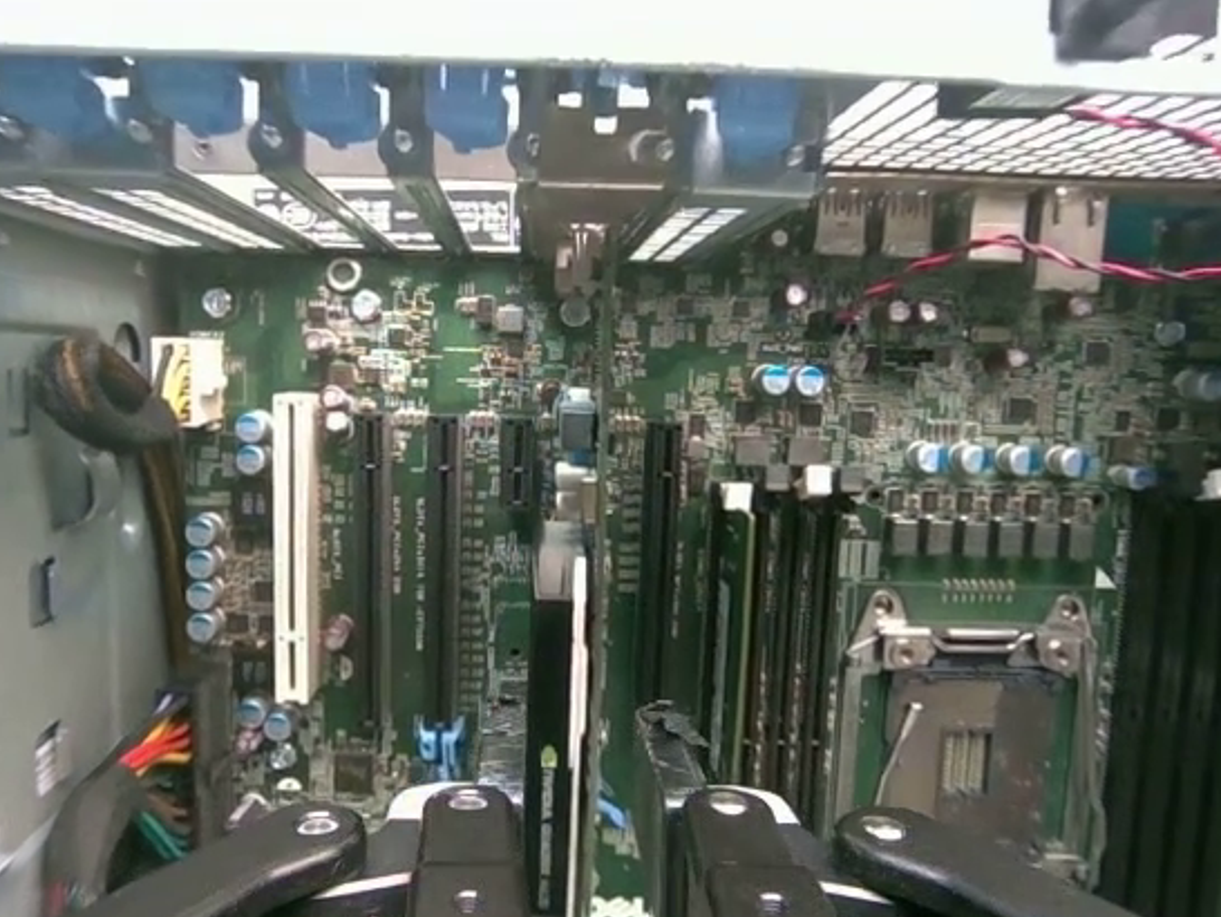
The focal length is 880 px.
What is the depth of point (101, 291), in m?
0.215
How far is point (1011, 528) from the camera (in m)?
0.248
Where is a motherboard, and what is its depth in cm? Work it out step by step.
Position in the image: (806, 511)
Opposite edges: (191, 633), (1127, 551)
Apparent size = sqrt((1127 - 191)^2 + (633 - 551)^2) = 940 px
True size ≈ 27.3 cm
Depth = focal length * true size / apparent size = 880 * 27.3 / 940 = 25.6 cm
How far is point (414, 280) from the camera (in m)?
0.247
